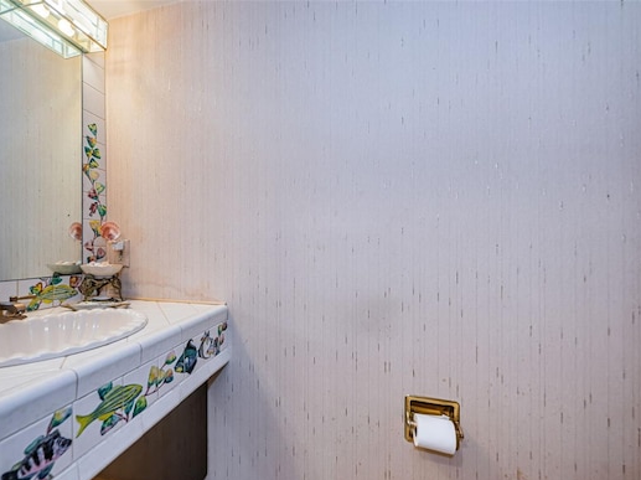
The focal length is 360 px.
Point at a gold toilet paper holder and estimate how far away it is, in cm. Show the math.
Pixel: (433, 409)
Opposite edges: (406, 408), (460, 419)
Size in the image = √((460 − 406)² + (419 − 408)²) = 55 px
Actual size ≈ 12.3 cm
Depth = focal length × actual size / size in the image = 360 × 12.3 / 55 = 80.5 cm
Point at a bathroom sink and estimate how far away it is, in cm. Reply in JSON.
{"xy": [32, 337], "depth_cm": 75.3}
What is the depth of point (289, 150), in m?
0.86
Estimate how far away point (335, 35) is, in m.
0.83
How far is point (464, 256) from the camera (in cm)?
76.1
